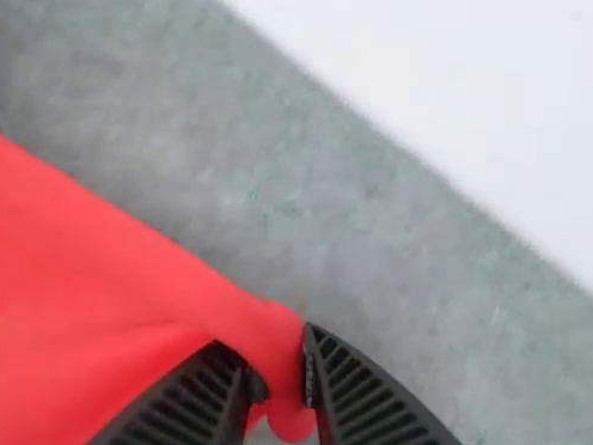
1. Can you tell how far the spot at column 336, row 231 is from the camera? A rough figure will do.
Depth: 0.31 m.
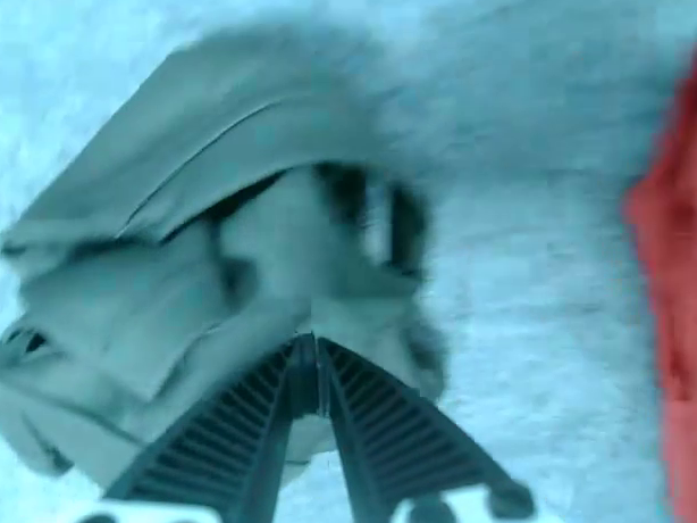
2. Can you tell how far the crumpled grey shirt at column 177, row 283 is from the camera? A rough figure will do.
Depth: 0.14 m.
